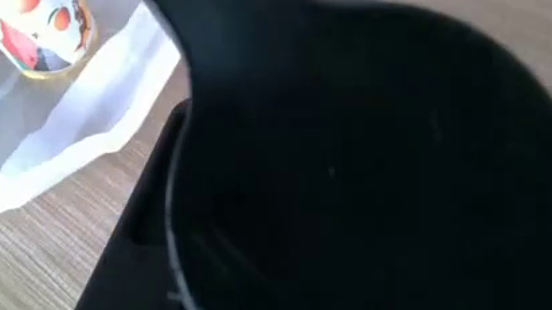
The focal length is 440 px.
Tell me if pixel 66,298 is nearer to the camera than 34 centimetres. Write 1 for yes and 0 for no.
1

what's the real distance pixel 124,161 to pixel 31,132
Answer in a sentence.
I get 7 centimetres.

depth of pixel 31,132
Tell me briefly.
Roughly 30 centimetres.

